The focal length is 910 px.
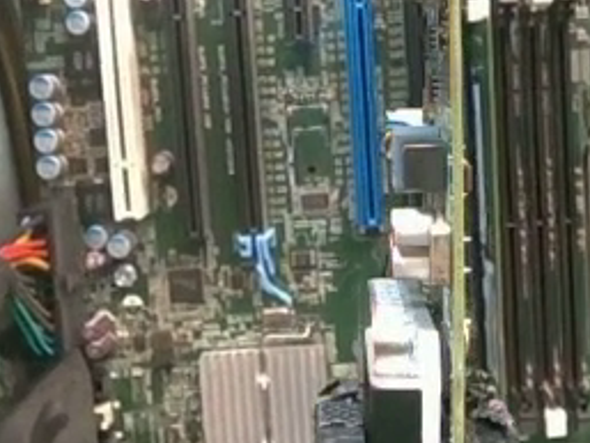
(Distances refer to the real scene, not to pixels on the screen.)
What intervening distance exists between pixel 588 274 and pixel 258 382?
0.123m

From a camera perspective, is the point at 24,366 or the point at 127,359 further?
the point at 127,359

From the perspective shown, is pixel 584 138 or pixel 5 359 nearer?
pixel 5 359

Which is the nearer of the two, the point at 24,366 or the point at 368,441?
the point at 368,441

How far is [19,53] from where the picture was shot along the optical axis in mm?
312

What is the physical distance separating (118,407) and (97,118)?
0.340 feet

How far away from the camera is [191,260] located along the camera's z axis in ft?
1.064

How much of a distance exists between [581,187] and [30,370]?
0.629ft

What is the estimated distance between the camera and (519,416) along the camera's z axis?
1.022 feet

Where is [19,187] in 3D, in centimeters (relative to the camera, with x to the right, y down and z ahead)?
(-9.5, -1.2, 32.1)

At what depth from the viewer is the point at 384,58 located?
308 millimetres

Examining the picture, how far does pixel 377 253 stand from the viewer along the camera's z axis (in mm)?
321

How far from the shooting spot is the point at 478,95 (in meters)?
0.297

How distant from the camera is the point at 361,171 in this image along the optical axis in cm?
31.0

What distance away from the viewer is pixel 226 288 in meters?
0.325

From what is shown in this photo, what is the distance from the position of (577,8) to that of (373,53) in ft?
0.239

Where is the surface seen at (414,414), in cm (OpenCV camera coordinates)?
(1.7, 2.7, 12.9)
